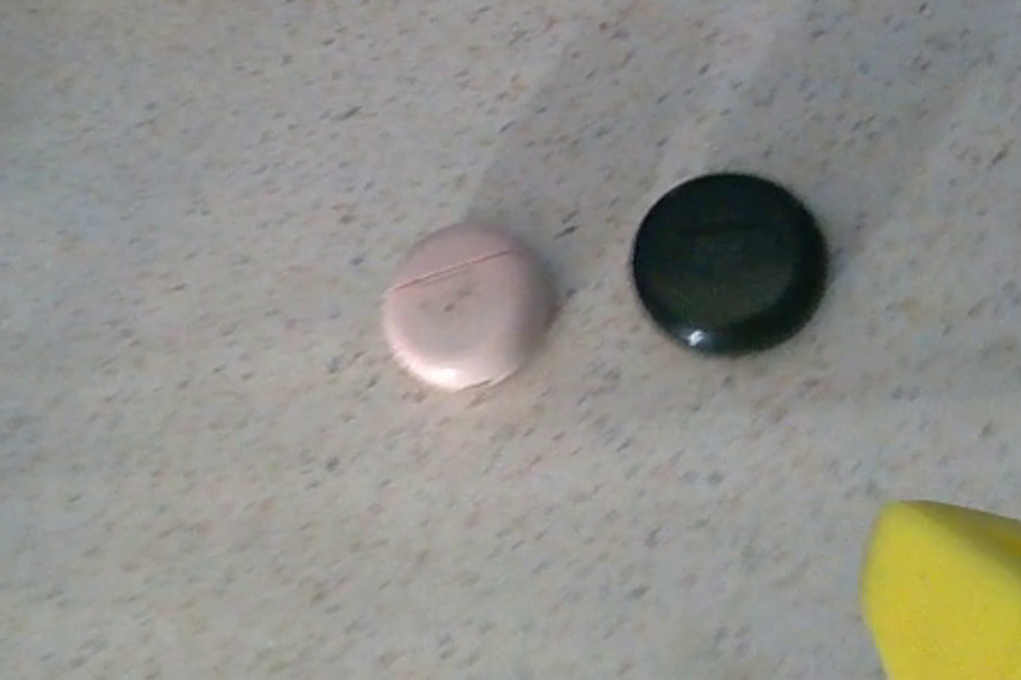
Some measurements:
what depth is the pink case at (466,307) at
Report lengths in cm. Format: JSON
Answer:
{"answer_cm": 25.7}
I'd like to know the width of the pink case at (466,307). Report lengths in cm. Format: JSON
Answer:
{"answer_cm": 4.8}
